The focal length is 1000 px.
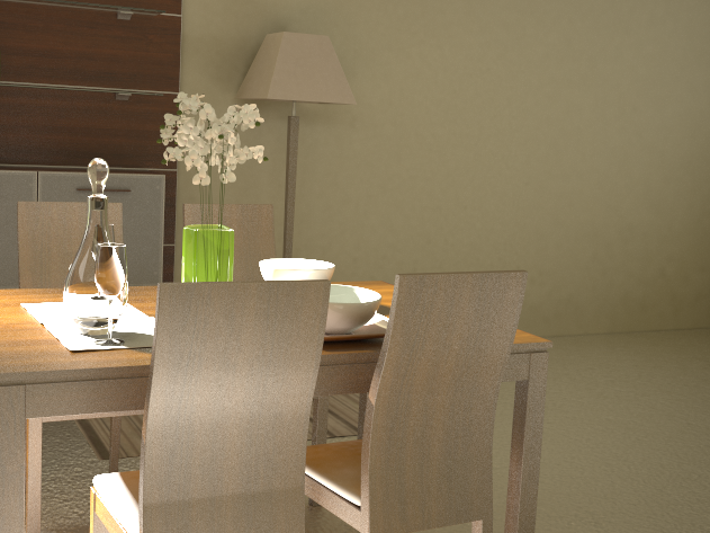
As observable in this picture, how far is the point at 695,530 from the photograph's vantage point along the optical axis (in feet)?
11.4

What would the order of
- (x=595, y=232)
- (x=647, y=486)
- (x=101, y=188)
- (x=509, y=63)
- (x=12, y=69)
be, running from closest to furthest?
(x=101, y=188), (x=647, y=486), (x=12, y=69), (x=509, y=63), (x=595, y=232)

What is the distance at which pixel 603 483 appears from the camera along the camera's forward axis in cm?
390

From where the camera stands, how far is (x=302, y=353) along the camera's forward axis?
2063 millimetres

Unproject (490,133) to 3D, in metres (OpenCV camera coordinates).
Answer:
(0.84, -0.83, 6.22)

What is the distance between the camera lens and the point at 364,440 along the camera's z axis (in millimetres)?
2320

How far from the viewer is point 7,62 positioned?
4899 millimetres

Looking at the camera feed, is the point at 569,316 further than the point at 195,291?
Yes

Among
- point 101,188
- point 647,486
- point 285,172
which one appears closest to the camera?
point 101,188

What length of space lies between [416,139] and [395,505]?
390 centimetres

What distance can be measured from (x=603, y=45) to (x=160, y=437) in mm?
5232

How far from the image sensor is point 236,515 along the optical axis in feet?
6.93

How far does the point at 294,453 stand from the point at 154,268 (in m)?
3.03

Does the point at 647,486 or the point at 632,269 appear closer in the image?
the point at 647,486

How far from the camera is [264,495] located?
214 centimetres

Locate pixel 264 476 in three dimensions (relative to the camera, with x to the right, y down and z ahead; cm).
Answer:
(-19, 45, 213)

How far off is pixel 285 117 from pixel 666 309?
3.20 m

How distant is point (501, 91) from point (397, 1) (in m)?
0.90

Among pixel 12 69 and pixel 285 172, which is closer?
pixel 12 69

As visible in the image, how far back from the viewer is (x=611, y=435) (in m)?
4.54

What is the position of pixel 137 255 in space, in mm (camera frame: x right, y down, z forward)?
(-1083, -56, 4977)

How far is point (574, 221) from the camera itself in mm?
6608

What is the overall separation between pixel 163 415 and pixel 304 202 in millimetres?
3803
